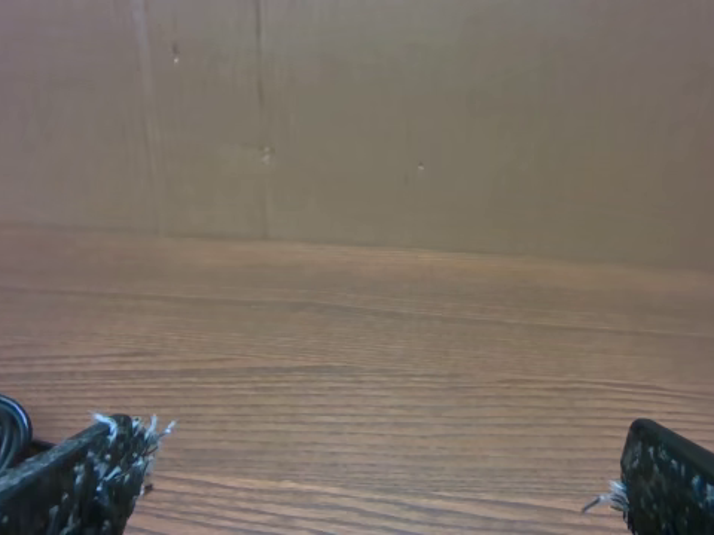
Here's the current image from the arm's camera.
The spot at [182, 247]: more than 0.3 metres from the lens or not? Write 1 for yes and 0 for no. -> 1
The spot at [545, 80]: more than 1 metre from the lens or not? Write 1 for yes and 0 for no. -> 0
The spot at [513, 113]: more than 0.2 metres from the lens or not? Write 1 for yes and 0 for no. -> 1
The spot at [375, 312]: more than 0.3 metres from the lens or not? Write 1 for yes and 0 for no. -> 1
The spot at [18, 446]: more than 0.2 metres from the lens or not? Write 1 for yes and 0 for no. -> 1
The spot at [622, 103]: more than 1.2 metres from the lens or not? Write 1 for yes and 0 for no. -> 0
